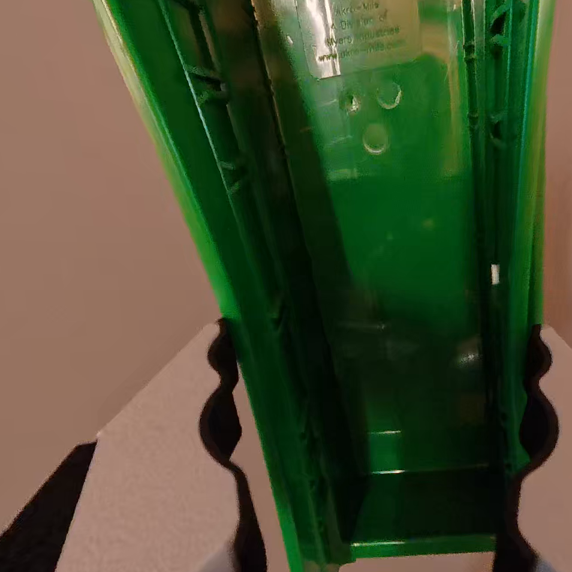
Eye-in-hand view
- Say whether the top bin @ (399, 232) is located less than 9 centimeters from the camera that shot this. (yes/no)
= no
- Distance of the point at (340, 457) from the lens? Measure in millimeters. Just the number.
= 213
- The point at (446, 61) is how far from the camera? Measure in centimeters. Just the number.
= 17.2
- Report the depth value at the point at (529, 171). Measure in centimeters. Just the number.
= 11.3
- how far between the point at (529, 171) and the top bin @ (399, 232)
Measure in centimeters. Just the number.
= 8.0
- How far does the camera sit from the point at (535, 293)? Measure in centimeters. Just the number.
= 12.1
